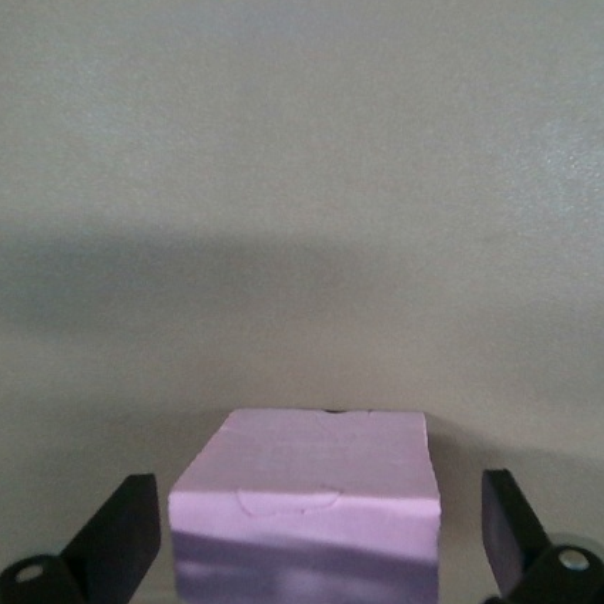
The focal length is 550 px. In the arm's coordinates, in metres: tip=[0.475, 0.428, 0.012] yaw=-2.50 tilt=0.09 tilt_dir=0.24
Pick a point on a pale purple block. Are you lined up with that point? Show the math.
Pale purple block: pixel (310, 496)
Where the gripper would land: (322, 478)
Gap right in the picture ≈ 0.004 m
Gap up in the picture ≈ 0.015 m (measured parallel to the ground, though from here the point appears below the landing spot)
Picture right, in the arm's axes = (cos(yaw), sin(yaw)) = (cos(-2.50), sin(-2.50)) = (-0.801, -0.598)
Picture up, in the arm's axes = (-sin(yaw), cos(yaw)) = (0.598, -0.801)
Move = gap right · picture right + gap up · picture up = 0.004 · (-0.801, -0.598) + 0.015 · (0.598, -0.801) = (0.006, -0.014) m
Goal = tip + move = (0.475, 0.428) + (0.006, -0.014) = (0.481, 0.414) m
Distance to move = √(0.006² + (-0.014)²) = 0.015 m
Lined up (within 0.02 m)? 0.015 < 0.02, so yes
